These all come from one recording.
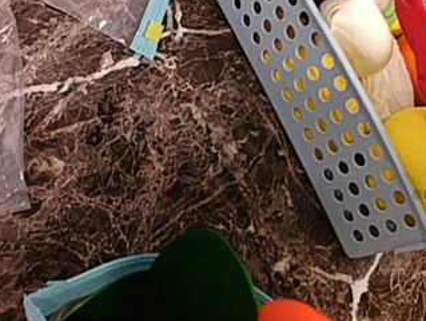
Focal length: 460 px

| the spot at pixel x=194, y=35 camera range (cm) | 31 |
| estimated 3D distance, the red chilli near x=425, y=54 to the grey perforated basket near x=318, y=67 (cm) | 7 |
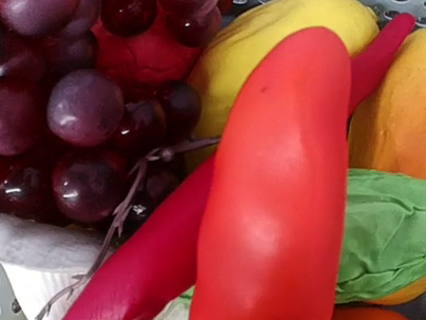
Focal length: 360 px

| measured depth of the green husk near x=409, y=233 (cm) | 8 |
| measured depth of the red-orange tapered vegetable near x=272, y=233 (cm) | 6 |
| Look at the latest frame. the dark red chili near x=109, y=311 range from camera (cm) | 8 |
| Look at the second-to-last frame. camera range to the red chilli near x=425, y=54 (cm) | 25 |
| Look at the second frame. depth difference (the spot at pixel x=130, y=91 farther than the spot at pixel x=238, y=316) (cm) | 5 |
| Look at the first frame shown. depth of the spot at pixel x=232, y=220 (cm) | 28 |
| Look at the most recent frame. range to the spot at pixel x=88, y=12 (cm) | 9 |
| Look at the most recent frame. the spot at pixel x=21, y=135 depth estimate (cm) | 8 |
